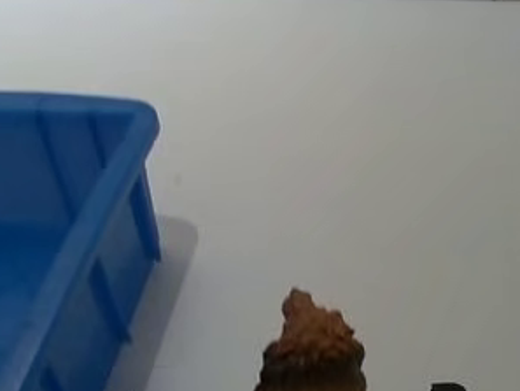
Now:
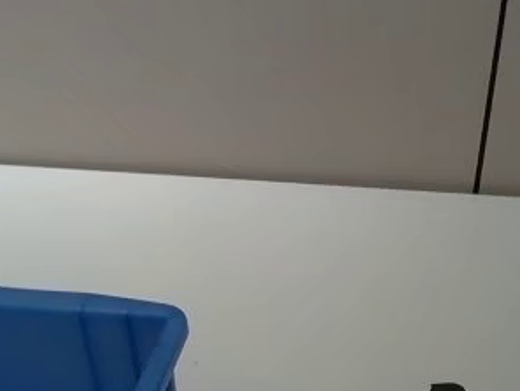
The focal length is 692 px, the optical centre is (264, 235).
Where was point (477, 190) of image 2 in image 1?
out of view
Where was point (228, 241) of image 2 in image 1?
[215, 56]
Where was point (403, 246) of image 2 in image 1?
[410, 56]
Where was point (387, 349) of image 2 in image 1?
[389, 162]
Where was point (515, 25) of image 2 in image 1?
out of view
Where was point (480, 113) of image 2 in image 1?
out of view
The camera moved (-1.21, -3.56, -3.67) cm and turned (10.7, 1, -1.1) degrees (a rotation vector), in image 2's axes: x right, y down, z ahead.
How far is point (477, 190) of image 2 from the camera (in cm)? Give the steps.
Same point in image 1: out of view, so can't triangulate
Depth by eye ≈ 54.3 cm
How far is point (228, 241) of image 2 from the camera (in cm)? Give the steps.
Same point in image 1: (215, 56)
Lens distortion: small
Corrected for the turn = (215, 56) rotated by (-10.7, -1, 1.1) degrees = (207, 188)
Parallax in y = 188 − 241 = -53 px
Pixels from centre = 188 − 235 = -47 px
Depth = (focal length × move down − pixels from centre × move ahead) ÷ parallax = (692 × (-3.56) − (-47) × (-3.67)) ÷ (-53) = (-2463.52 − 172.49) ÷ (-53) = -2636.01 ÷ (-53) = 49.7 cm
